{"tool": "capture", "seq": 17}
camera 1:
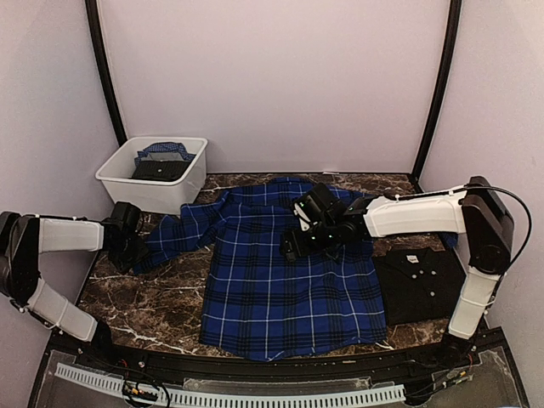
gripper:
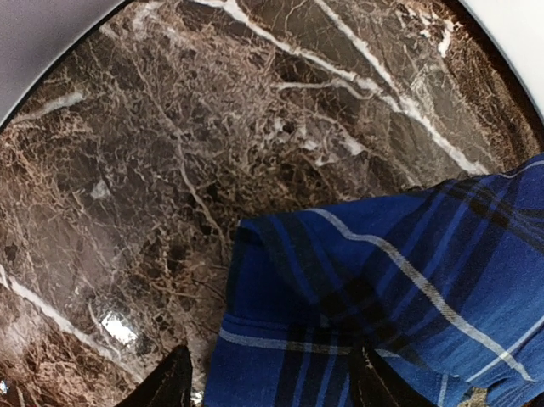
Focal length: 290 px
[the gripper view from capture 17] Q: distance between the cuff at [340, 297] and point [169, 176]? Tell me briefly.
Just about 7.5 centimetres.
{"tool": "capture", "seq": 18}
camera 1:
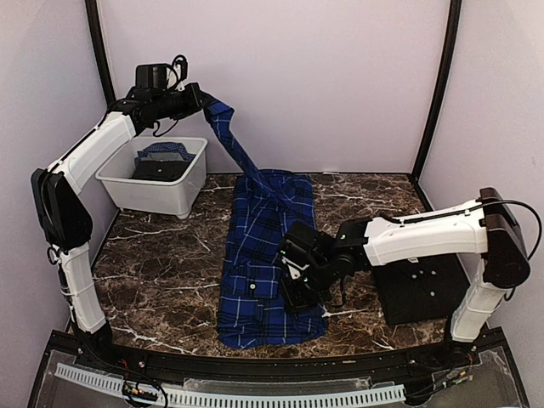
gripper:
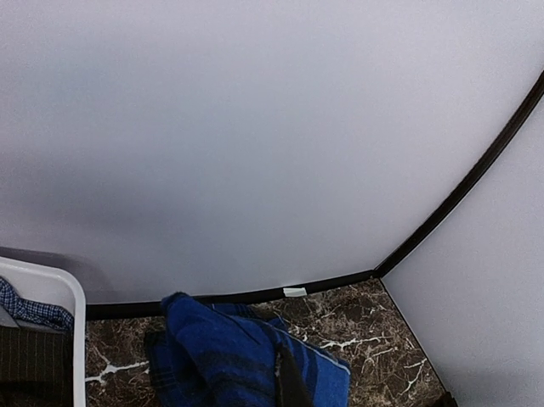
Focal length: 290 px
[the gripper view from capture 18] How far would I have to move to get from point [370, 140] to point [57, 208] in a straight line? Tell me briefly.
Roughly 41.2 centimetres in a straight line.
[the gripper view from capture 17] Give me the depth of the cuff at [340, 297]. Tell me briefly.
The depth is 8.7 centimetres.
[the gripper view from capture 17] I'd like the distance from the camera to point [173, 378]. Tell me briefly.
Approximately 6.8 centimetres.
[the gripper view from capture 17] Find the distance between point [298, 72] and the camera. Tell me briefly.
Depth: 11.7 centimetres.
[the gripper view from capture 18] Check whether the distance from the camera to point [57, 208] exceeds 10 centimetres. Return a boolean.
true
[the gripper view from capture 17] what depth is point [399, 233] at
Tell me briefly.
Roughly 8.8 centimetres from the viewpoint.
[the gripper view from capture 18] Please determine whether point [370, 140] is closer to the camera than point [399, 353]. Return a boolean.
true
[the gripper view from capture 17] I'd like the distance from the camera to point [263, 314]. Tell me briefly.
That's 9.5 centimetres.
